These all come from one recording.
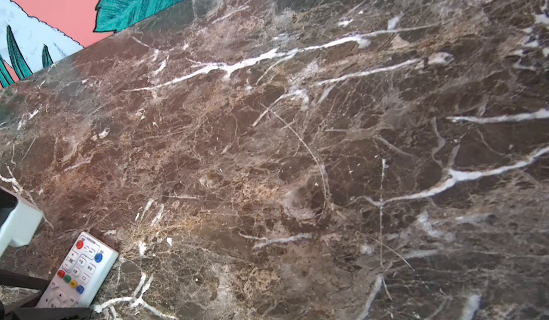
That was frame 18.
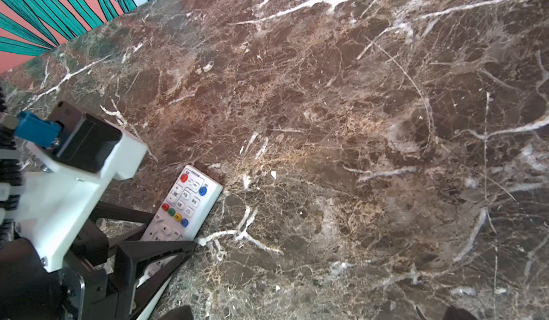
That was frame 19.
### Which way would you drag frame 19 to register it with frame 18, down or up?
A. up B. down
B

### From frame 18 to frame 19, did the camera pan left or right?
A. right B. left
B

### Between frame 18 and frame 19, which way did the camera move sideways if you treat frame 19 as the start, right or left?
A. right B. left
A

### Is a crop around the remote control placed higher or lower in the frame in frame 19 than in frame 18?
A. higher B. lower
A

